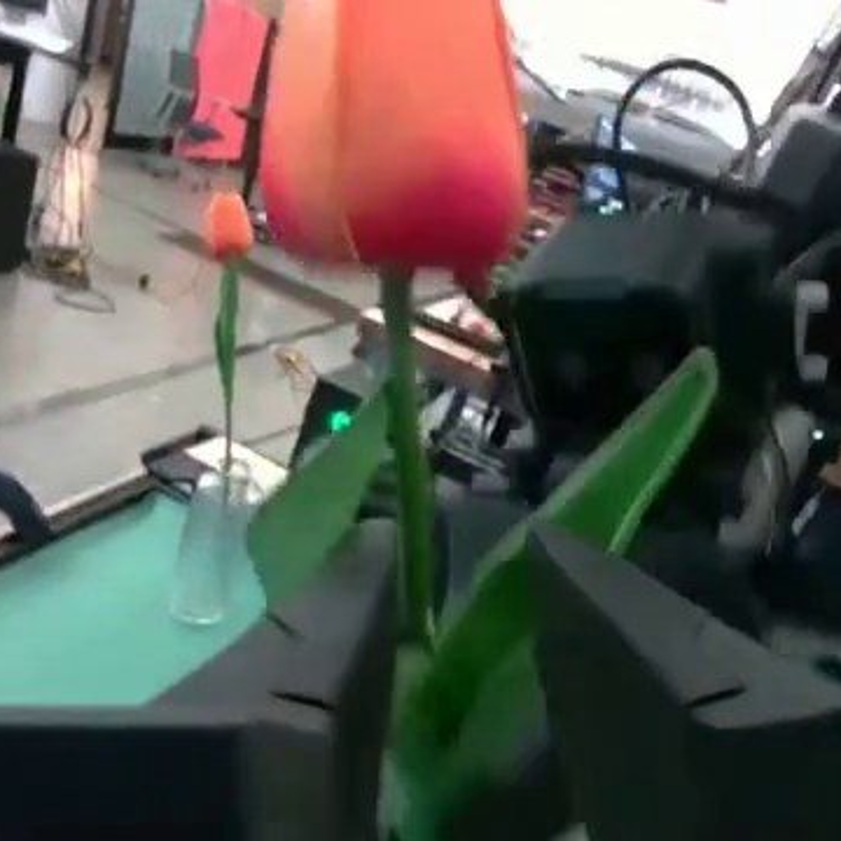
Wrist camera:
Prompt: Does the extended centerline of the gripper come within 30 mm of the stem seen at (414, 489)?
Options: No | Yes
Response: Yes

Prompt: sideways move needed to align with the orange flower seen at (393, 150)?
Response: left 11 mm

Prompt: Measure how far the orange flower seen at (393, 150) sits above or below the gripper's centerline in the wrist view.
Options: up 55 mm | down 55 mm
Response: up 55 mm

